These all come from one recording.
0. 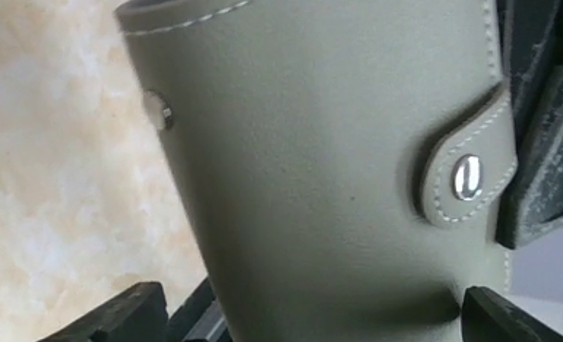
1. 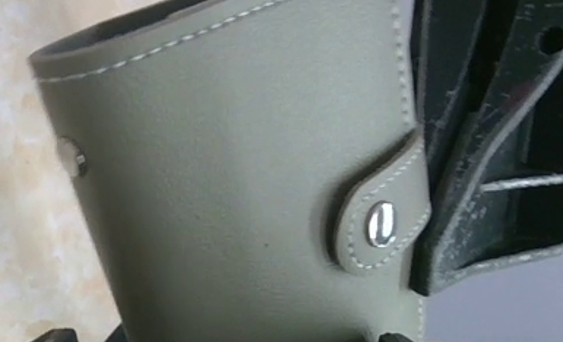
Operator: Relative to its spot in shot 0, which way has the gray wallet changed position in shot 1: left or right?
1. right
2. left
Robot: 2. left
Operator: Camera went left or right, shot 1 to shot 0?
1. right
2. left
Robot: 2. left
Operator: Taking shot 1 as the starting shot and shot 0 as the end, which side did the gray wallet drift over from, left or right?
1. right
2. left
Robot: 2. left
